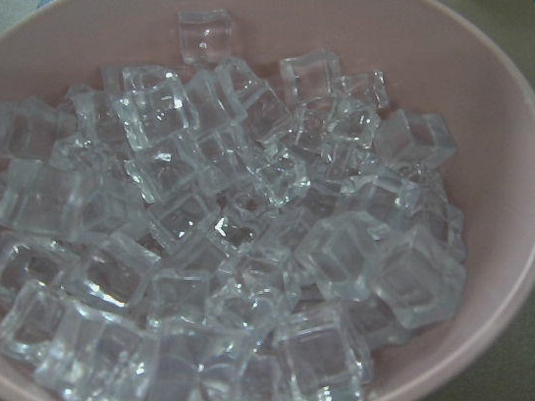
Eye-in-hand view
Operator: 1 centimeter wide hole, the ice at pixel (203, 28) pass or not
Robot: No.
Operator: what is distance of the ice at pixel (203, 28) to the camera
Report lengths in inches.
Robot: 8.7 inches.
